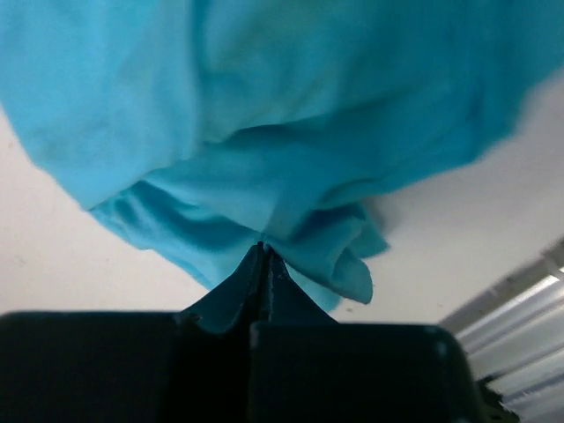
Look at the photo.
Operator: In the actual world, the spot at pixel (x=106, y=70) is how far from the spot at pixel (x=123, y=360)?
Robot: 12.7 cm
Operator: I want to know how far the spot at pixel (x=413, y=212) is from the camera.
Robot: 16.0 cm
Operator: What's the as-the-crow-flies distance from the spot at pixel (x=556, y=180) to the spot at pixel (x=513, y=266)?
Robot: 5.0 cm
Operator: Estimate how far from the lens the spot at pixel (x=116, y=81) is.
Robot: 12.5 cm
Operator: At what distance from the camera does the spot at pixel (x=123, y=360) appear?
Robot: 3.1 cm
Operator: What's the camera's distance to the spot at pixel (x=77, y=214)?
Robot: 21.7 cm
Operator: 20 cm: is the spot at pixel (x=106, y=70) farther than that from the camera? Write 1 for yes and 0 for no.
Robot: 0
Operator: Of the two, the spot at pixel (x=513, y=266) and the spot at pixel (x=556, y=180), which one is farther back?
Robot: the spot at pixel (x=513, y=266)
